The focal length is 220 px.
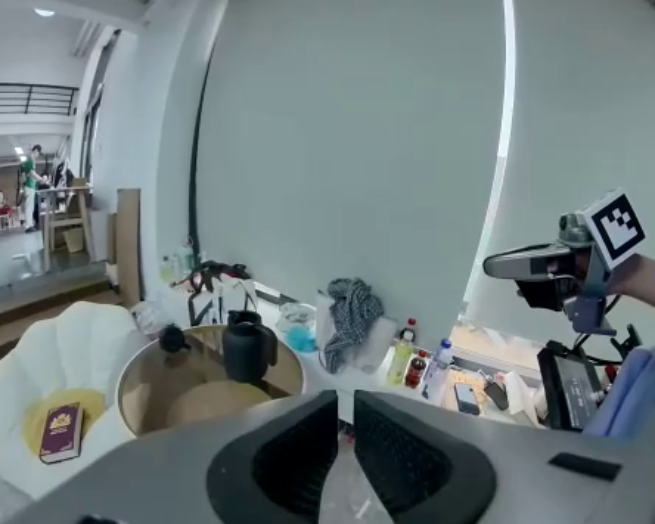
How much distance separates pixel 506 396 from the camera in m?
0.570

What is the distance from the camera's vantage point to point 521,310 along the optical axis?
65.7cm

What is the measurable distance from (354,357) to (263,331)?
392 millimetres

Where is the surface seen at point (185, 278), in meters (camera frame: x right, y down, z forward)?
(-0.969, 0.098, 1.392)

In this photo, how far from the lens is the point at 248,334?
587 millimetres

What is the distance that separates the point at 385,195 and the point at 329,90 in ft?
1.781

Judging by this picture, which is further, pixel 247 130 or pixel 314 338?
pixel 247 130

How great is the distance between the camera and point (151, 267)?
1434 mm

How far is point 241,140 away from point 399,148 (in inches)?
34.79

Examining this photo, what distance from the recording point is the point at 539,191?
0.566 m

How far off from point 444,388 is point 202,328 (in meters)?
0.990

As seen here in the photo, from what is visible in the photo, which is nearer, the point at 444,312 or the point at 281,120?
the point at 444,312

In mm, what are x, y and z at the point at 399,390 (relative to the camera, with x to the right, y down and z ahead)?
(260, 474, 718)

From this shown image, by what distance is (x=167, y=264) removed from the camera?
1.357 meters

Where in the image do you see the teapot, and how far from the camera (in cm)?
(250,349), 58.3 cm

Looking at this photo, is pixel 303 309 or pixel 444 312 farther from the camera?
pixel 303 309

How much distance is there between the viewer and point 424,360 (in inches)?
27.86

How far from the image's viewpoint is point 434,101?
0.674 m
